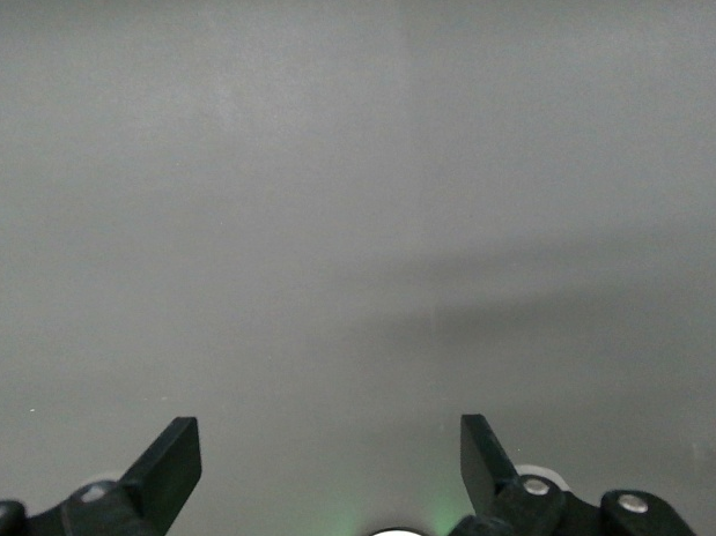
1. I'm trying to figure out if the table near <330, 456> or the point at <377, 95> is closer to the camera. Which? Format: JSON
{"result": "point at <377, 95>"}
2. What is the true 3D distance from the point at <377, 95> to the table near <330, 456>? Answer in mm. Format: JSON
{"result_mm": 488}
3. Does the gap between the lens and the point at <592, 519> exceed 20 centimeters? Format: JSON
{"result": false}
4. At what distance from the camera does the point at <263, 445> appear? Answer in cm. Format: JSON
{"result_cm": 63.2}
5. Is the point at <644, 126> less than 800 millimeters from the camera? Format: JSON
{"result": true}
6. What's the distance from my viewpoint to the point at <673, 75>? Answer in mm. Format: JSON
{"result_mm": 509}
